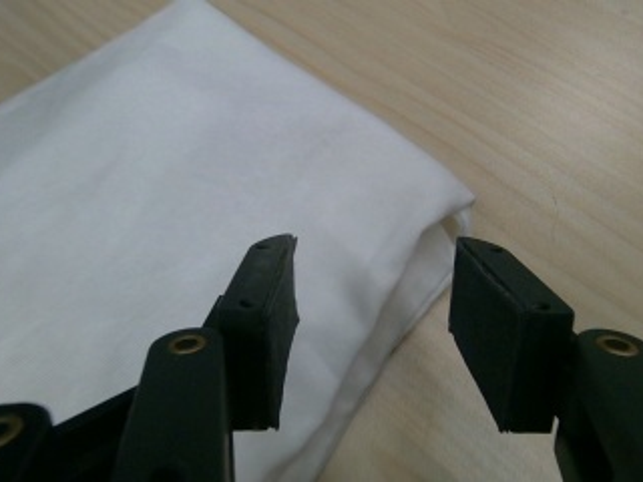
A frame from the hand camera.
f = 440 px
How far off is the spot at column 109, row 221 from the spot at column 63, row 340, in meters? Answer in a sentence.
I'd say 0.040 m.
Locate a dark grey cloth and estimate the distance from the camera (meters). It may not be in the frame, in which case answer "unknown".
unknown
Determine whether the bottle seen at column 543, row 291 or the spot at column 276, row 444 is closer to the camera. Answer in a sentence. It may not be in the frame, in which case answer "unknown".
unknown
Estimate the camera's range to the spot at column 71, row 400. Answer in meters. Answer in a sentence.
Its depth is about 0.107 m.
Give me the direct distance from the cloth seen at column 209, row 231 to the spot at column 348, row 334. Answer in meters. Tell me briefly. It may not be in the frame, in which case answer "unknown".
~0.056 m
